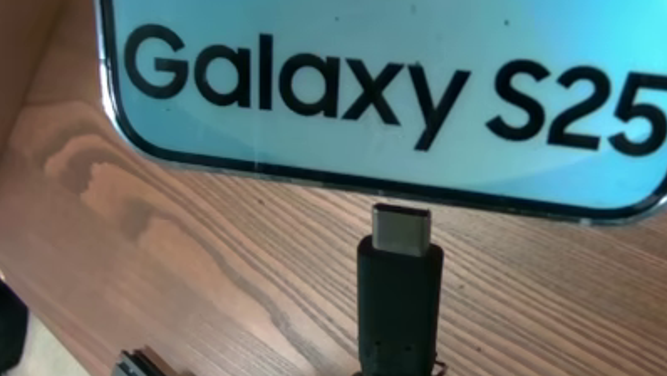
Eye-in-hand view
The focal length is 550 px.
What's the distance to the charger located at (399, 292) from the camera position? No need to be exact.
Roughly 8 cm from the viewpoint.

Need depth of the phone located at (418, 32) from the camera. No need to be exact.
It's about 6 cm away.

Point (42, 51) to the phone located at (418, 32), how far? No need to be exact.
Just about 83 cm.

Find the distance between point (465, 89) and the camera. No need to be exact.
It's roughly 6 cm from the lens.

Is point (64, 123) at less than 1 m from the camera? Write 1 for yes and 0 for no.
1

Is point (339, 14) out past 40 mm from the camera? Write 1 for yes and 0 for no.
1

